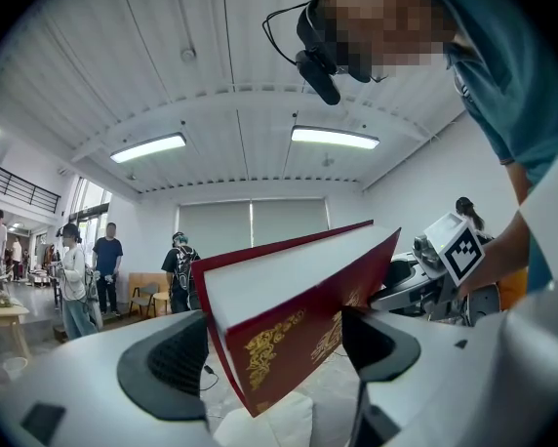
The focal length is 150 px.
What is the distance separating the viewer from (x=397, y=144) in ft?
6.557

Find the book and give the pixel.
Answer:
(284, 305)

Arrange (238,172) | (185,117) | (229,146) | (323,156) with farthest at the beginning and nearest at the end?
1. (238,172)
2. (323,156)
3. (229,146)
4. (185,117)

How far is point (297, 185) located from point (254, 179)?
0.969 metres

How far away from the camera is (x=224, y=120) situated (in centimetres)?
166.4

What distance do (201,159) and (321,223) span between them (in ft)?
9.067

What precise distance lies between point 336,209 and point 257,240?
1.921 meters

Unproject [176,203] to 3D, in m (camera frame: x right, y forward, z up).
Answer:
(-2.326, 2.932, 0.487)

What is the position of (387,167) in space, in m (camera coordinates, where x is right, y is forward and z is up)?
(2.208, 2.559, 1.174)

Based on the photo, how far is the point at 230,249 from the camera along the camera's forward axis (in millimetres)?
3033

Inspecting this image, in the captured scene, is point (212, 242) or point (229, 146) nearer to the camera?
point (229, 146)

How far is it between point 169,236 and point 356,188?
4498 mm

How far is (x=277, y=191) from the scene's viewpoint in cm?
321.9

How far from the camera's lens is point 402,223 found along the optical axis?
2387 millimetres

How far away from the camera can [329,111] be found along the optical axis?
1.559 meters

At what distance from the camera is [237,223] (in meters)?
3.163

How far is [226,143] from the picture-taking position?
82.50 inches

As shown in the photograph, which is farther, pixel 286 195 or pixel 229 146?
pixel 286 195
